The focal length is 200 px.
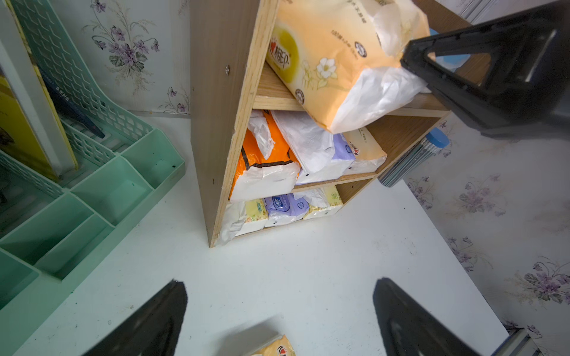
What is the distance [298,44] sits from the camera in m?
0.14

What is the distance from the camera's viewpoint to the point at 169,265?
34.8 centimetres

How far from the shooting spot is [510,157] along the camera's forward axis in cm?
55.5

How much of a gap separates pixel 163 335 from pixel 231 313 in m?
0.31

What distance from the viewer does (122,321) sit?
0.29 metres

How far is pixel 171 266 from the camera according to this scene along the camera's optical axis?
348mm

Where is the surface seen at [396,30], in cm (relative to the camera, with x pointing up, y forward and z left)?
(9.8, 14.3, -8.3)

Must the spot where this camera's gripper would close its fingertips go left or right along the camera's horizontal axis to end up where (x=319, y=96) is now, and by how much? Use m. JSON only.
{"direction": "right", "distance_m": 0.027}

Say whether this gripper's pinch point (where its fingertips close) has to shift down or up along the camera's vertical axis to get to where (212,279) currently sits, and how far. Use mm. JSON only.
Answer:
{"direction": "down", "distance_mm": 125}

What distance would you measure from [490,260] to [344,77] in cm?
81.2

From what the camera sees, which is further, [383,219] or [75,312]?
[383,219]

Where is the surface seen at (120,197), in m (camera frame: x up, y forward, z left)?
(-0.036, 0.360, 0.290)

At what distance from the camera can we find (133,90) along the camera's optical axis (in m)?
0.48

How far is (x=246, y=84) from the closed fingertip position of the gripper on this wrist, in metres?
0.12

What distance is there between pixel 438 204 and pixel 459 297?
0.29 metres

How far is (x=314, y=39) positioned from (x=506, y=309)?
34.87 inches

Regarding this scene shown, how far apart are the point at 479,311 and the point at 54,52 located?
1.08 metres

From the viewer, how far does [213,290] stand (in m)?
0.35

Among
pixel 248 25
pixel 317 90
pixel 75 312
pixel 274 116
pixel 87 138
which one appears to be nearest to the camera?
pixel 248 25

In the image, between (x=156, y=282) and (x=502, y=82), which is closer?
(x=502, y=82)

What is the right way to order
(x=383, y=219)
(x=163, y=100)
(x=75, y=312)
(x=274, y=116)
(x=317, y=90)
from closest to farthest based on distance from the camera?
(x=317, y=90), (x=274, y=116), (x=75, y=312), (x=163, y=100), (x=383, y=219)

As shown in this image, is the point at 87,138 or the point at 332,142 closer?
the point at 332,142

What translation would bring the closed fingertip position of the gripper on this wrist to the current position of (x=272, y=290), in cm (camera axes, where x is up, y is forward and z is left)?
(-15.6, 28.8, 1.7)

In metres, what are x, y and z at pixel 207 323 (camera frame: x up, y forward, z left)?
(-0.225, 0.323, 0.121)

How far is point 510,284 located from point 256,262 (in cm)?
73.1

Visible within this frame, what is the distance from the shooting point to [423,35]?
158 millimetres

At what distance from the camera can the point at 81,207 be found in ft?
0.97
